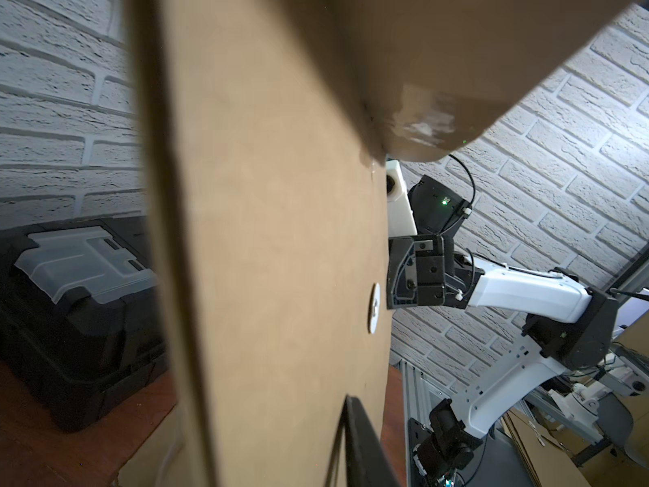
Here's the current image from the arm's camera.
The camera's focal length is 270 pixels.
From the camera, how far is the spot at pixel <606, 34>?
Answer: 0.571 meters
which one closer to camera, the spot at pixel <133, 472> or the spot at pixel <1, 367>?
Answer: the spot at pixel <133, 472>
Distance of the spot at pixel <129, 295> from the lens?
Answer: 0.320 meters
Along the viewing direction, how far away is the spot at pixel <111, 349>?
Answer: 0.298 meters
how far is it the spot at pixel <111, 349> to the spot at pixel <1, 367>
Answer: 0.199 meters
